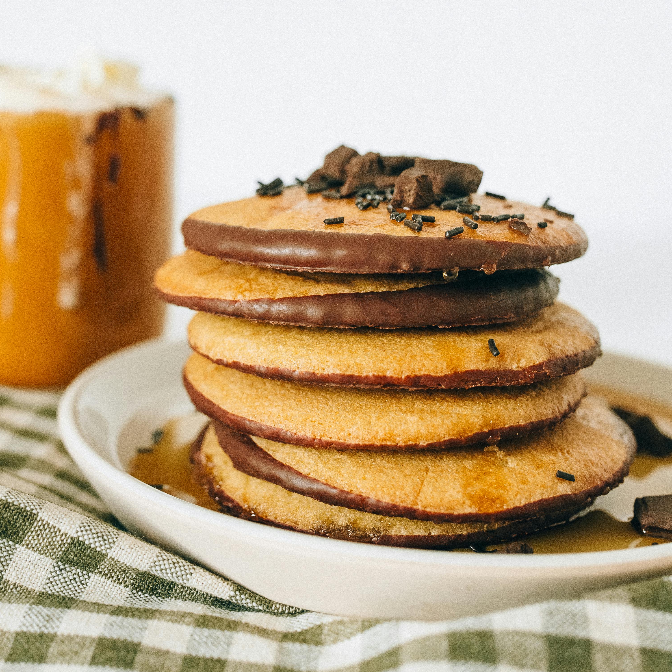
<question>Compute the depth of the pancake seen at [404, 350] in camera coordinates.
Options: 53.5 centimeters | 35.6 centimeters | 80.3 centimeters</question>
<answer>35.6 centimeters</answer>
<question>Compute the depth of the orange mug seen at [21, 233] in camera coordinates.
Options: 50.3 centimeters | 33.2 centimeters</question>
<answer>50.3 centimeters</answer>
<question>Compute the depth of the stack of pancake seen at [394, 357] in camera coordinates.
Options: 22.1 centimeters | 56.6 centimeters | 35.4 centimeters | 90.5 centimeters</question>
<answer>35.4 centimeters</answer>
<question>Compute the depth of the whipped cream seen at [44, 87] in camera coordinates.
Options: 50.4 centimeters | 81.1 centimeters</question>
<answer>50.4 centimeters</answer>
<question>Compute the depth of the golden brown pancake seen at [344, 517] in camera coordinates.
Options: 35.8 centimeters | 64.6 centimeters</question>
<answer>35.8 centimeters</answer>
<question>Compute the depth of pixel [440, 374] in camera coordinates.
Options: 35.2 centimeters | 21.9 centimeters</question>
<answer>35.2 centimeters</answer>
